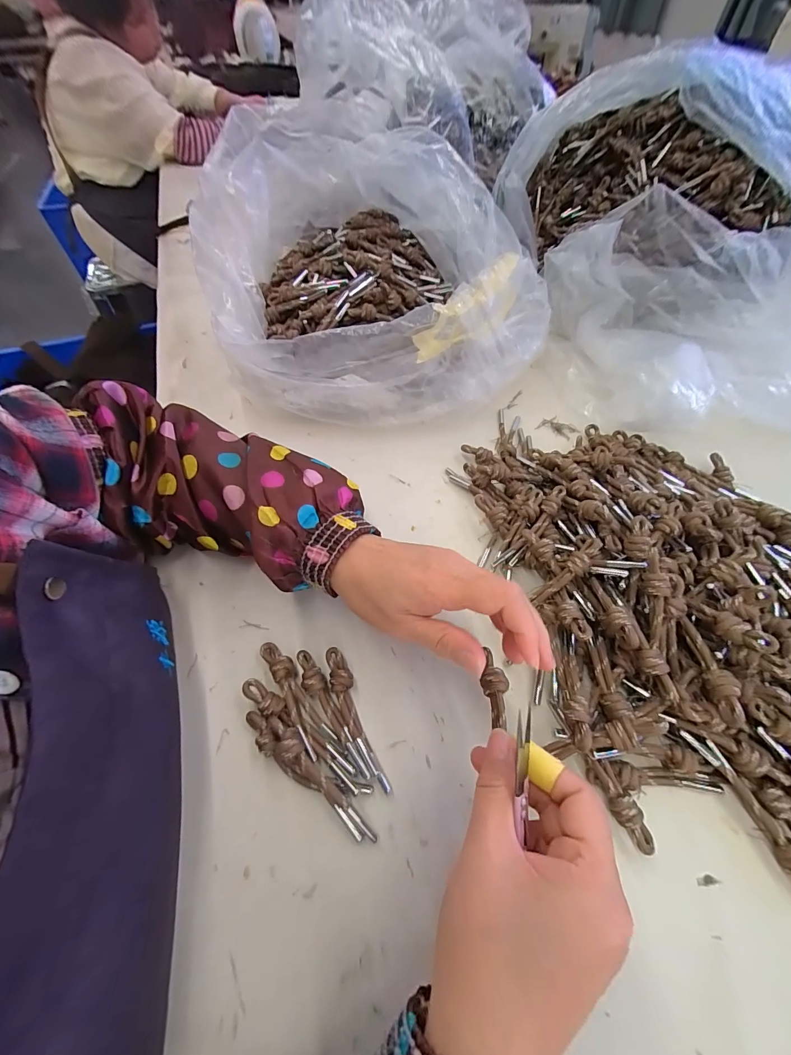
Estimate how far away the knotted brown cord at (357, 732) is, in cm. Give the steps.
Edges: (335, 647), (384, 793)
Physical span ≈ 10.3 cm
Apparent span = sqrt((384 - 335)^2 + (793 - 647)^2) = 154 px
Focal length ≈ 380 px
Depth = focal length * physical span / apparent span = 380 * 10.3 / 154 = 25.4 cm
